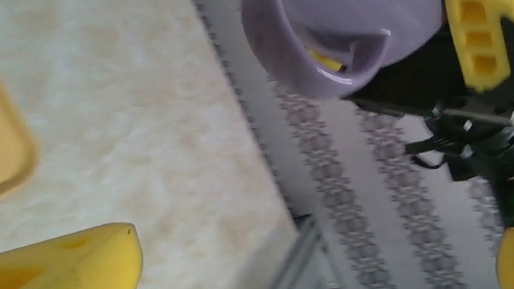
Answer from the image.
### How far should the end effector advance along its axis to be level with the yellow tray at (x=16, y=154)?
Approx. 22.4 cm.

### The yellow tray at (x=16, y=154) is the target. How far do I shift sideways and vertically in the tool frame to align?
Go 26.7 cm left and 12.7 cm down.

